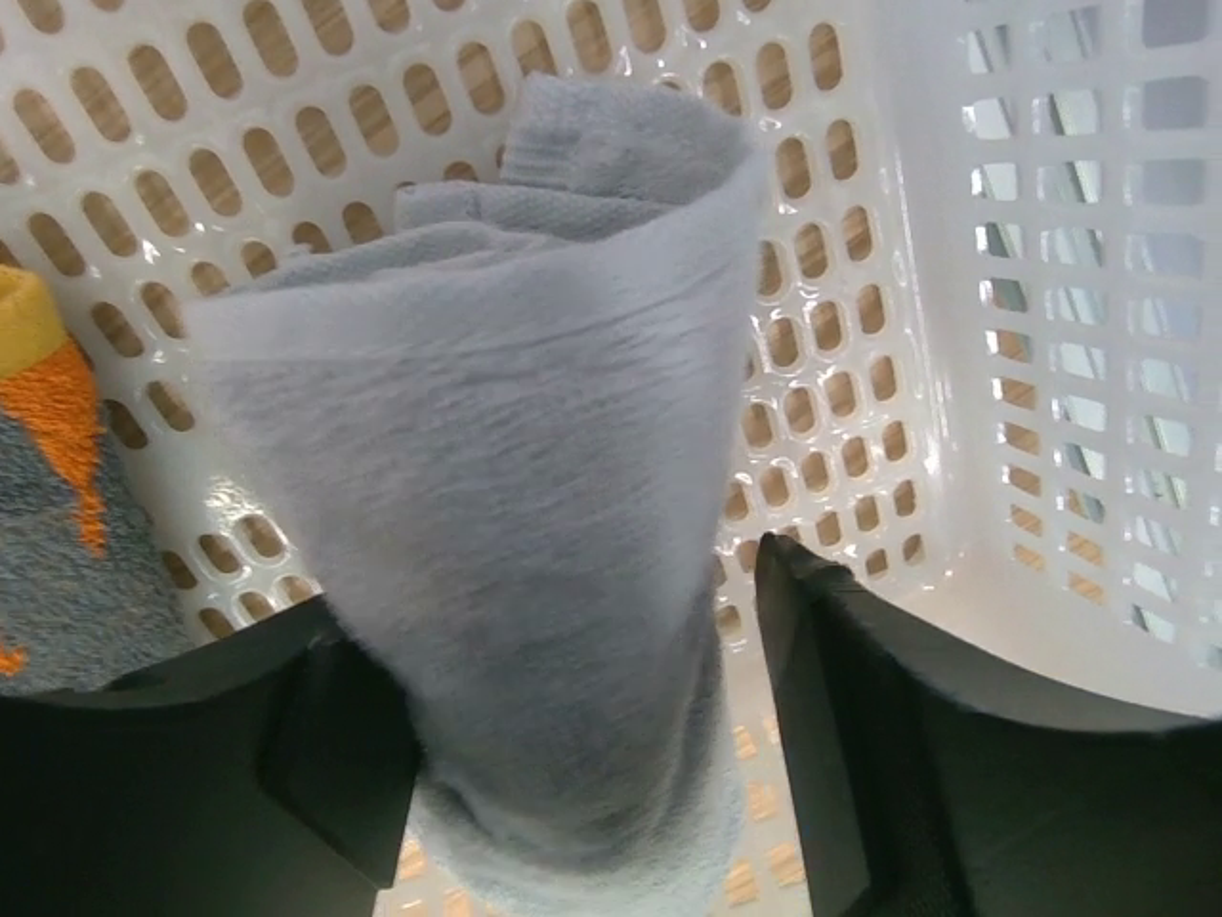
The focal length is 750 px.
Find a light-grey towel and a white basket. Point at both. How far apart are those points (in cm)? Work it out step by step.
Light-grey towel: at (516, 476), depth ≈ 8.7 cm
White basket: at (1033, 287), depth ≈ 13.6 cm
Difference in the image plane ≈ 9.5 cm
Depth difference = 13.6 - 8.7 = 4.9 cm
Total distance = √(difference in the image plane² + depth difference²) = √(9.5² + 4.9²) = 10.7 cm
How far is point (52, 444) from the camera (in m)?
0.120
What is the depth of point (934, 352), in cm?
16.0
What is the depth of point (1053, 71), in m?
0.116
